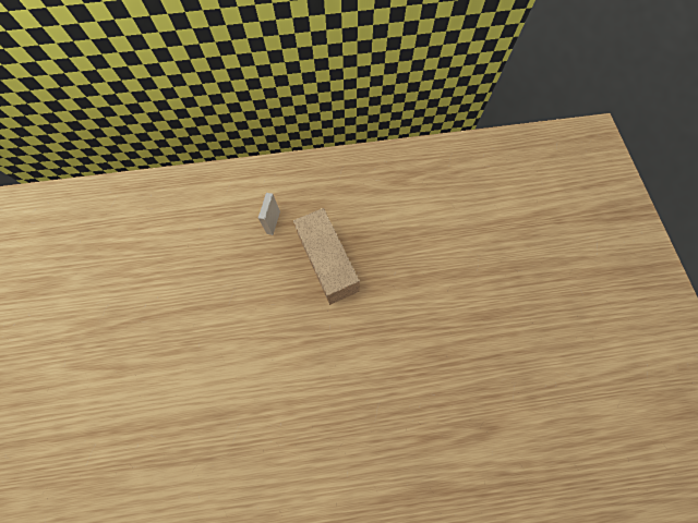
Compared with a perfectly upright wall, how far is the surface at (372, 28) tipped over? 0 degrees
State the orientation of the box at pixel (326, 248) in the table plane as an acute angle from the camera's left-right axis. 65 degrees
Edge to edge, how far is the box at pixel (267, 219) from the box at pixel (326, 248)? 0.034 m
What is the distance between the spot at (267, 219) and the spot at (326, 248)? 0.088 m
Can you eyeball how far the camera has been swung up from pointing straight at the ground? 20 degrees
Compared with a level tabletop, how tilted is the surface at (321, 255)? 0 degrees
